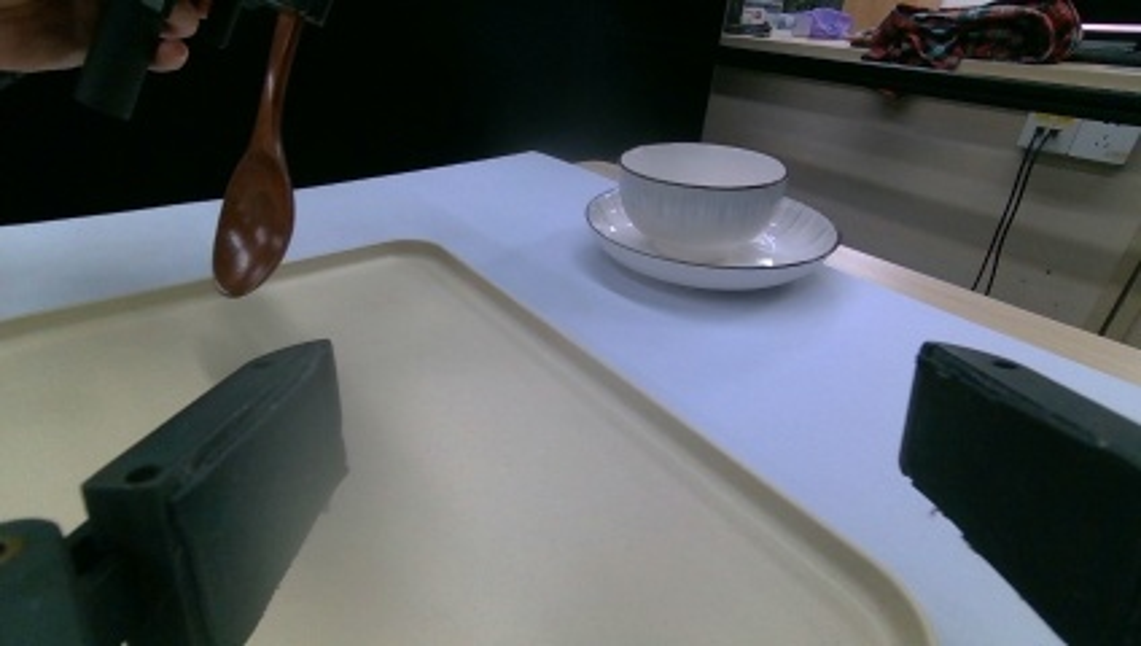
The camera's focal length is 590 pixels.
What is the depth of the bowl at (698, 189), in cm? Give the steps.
Actual span: about 10.0 cm
Opposite edges: (622, 201), (779, 201)
Span in the image = 779 - 622 = 157 px
Depth = focal length * actual span / span in the image = 590 * 10.0 / 157 = 37.6 cm
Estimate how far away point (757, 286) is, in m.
0.37
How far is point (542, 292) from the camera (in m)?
0.39
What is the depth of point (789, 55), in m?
1.54
